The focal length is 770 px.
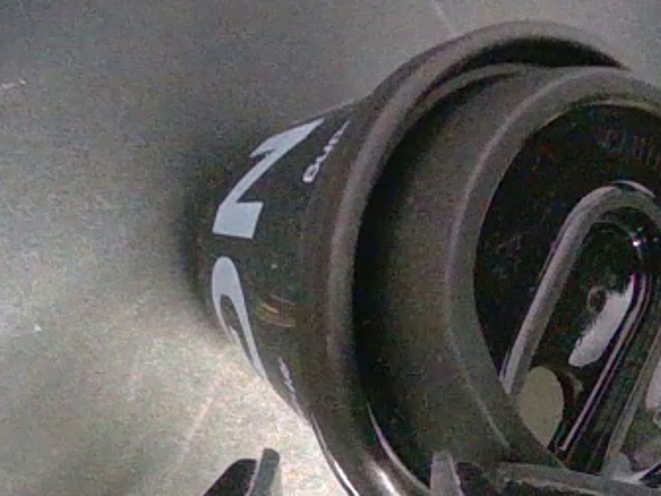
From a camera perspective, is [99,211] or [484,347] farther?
[99,211]

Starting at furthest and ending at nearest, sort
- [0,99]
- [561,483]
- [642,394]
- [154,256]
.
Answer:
[154,256] → [0,99] → [642,394] → [561,483]

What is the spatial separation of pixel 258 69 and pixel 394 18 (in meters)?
0.044

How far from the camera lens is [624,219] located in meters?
0.116

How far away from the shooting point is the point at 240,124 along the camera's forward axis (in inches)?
7.85

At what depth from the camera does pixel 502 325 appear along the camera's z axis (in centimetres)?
10.7

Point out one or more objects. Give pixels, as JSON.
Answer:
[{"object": "black cup", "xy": [294, 250]}]

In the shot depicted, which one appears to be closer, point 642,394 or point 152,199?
point 642,394

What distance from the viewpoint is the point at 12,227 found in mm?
178

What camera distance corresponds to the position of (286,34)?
0.202 meters

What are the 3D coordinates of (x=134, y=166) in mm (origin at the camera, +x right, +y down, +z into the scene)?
(-47, -20, 188)

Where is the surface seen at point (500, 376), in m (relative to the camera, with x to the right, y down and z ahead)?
(0.023, 0.018, 0.106)

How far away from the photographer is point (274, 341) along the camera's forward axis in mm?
129

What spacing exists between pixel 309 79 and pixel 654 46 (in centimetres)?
13.5

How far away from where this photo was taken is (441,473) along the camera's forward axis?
0.284ft

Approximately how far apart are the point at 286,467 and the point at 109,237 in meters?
0.082

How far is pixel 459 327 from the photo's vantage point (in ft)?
0.315

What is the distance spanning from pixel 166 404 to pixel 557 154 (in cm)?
12.9
